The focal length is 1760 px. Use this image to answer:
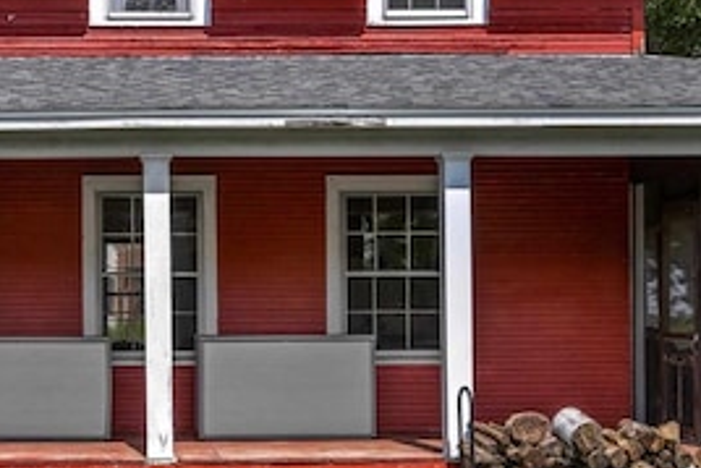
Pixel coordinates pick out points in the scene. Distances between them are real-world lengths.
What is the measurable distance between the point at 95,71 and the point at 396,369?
3.80m

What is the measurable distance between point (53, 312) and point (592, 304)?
15.9 ft

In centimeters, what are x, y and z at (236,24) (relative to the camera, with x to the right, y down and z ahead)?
(-105, -193, 1614)

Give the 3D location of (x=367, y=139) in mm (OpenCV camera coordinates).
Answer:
(128, -714, 13332)

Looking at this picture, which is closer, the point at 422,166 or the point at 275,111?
the point at 275,111

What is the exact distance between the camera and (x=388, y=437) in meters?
15.2

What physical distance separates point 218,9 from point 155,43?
2.18ft

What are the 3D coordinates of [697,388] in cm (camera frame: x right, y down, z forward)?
(283, 126, 1467)

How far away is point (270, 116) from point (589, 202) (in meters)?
4.14

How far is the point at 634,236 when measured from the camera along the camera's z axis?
16.1 meters

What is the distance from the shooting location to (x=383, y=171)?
15.8 meters

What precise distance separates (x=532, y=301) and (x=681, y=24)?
1230cm

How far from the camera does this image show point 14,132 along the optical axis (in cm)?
1305

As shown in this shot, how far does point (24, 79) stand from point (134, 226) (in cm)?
193

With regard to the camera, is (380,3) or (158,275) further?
(380,3)

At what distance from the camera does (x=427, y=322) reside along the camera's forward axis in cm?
1599

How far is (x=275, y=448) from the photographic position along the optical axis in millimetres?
14188

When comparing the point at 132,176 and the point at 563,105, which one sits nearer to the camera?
the point at 563,105

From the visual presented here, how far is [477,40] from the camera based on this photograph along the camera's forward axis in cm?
1620

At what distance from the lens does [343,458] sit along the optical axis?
13152mm

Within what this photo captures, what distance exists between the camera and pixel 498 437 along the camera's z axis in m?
12.7
